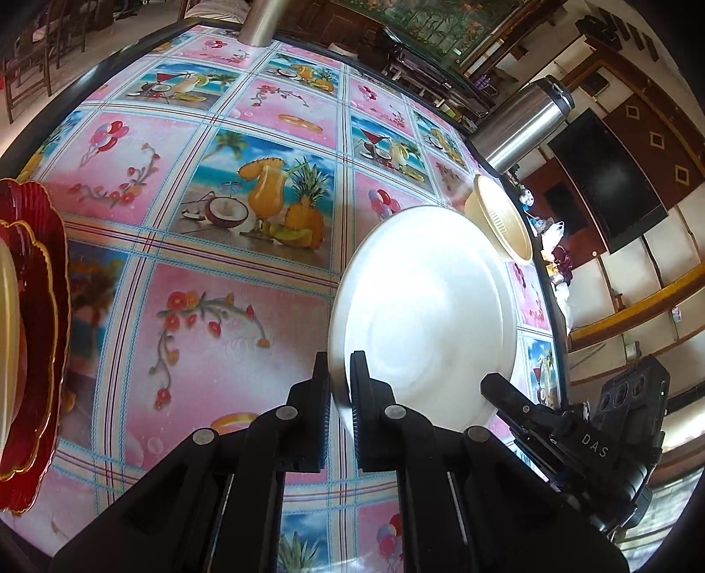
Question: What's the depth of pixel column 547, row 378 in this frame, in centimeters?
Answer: 32.2 cm

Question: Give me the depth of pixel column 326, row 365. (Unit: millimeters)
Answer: 104 mm

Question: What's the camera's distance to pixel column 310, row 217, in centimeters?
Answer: 21.5 cm

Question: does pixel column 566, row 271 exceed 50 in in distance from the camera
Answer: yes

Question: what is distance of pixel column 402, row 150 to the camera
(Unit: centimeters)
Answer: 34.1 cm

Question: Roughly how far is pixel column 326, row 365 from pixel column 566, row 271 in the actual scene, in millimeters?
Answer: 2383 mm

